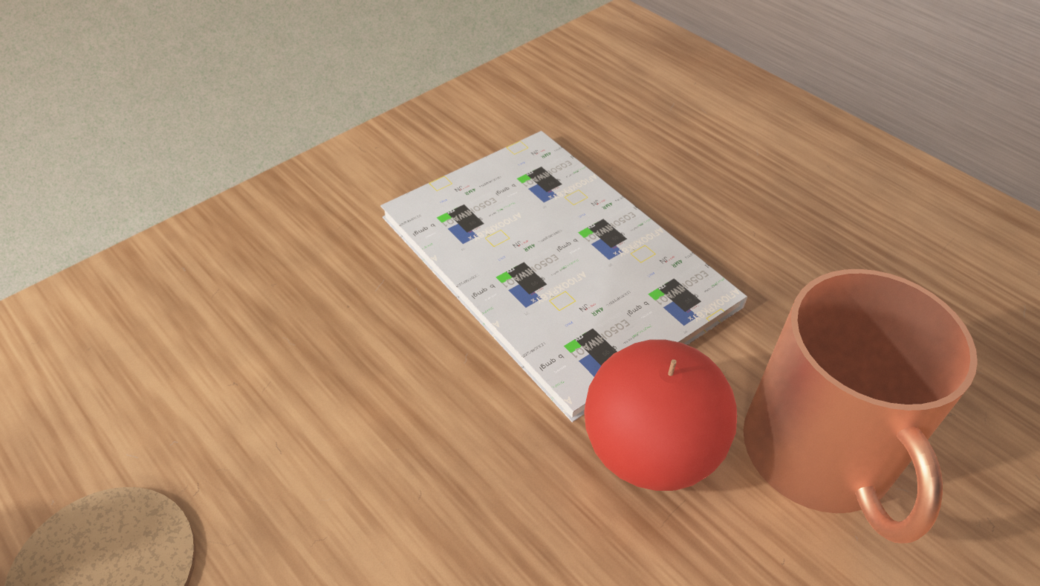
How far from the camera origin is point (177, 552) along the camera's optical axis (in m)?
0.394

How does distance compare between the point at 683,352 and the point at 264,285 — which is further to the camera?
the point at 264,285

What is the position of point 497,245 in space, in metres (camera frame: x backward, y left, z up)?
(-0.528, 0.015, 0.032)

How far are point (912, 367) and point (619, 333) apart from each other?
0.528 feet

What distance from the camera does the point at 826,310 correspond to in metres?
0.417

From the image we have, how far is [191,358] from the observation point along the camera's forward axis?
478 mm

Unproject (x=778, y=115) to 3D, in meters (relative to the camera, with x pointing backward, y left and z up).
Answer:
(-0.649, -0.213, 0.146)

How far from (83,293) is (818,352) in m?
0.458

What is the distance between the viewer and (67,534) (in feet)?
1.310

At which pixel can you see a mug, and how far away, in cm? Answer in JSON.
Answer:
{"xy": [845, 427], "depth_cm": 36.3}

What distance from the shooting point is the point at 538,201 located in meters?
0.558

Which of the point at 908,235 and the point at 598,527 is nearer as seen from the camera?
the point at 598,527

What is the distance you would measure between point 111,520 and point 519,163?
0.349 m

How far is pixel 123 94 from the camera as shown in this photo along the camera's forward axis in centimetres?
221.3

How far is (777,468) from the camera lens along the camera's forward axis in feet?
1.363

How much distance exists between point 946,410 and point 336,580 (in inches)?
11.74

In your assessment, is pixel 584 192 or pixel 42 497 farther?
pixel 584 192

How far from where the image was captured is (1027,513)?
41.9 centimetres
